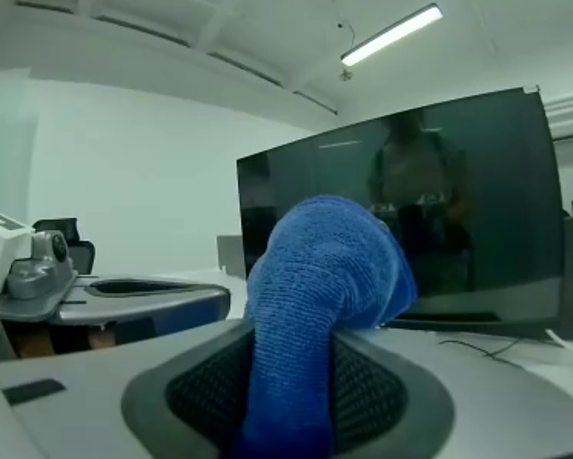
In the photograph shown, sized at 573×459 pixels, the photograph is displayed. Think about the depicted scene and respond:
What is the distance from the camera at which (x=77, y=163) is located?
157.6 cm

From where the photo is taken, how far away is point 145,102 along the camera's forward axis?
195.6cm

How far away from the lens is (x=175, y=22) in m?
2.00

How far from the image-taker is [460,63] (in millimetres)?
2146

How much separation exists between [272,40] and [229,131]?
1.37 meters

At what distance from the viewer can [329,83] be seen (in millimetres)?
3224

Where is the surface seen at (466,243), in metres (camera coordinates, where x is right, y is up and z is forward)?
(0.266, -0.026, 0.295)

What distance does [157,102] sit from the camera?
6.694 ft

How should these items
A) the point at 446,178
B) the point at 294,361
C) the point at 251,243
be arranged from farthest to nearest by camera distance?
the point at 251,243, the point at 446,178, the point at 294,361

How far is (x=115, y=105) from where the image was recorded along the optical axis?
5.825 feet

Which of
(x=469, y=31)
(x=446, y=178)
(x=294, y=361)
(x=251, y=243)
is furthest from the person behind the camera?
(x=469, y=31)

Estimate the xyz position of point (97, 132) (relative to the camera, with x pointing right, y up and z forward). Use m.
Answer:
(-1.755, 0.852, 1.679)

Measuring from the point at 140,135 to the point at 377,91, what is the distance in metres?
3.37

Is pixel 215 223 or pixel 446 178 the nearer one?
pixel 446 178

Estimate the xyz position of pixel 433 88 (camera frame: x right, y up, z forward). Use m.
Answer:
(2.029, 1.888, 2.499)

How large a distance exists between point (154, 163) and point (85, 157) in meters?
0.64

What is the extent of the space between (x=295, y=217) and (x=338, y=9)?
10.127 ft

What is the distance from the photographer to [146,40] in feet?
6.26

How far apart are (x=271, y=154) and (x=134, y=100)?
2347 millimetres

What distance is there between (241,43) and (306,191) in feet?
10.46

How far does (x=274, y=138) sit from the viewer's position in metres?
2.95

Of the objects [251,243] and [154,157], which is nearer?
[251,243]

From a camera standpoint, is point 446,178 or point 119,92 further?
point 119,92
